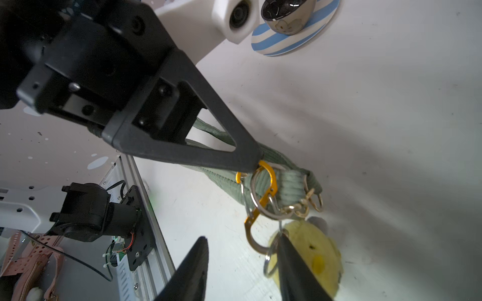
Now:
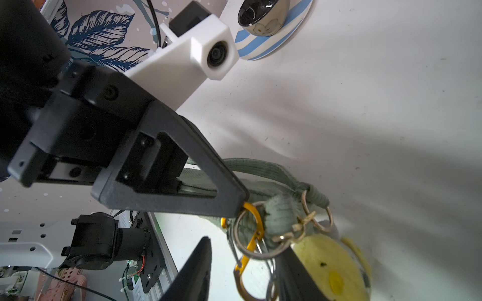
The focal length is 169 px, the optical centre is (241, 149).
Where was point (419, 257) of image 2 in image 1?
[412, 260]
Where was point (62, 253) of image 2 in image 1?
[51, 219]
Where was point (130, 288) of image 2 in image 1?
[114, 265]
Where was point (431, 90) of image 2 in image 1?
[442, 111]
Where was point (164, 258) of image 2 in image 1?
[155, 239]
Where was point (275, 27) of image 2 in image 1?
[297, 27]
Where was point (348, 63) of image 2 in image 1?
[365, 74]
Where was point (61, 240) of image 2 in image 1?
[50, 206]
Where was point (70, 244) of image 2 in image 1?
[60, 211]
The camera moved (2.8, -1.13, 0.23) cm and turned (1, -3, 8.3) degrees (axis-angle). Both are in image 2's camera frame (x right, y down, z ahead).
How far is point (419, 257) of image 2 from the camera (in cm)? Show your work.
In image 1: (412, 260)
Lens distortion: small, but non-square pixels can throw off triangulation
Estimated depth ≈ 14.4 cm
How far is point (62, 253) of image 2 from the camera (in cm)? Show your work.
In image 1: (51, 219)
Lens distortion: small, but non-square pixels can throw off triangulation
Estimated depth ≈ 28.0 cm
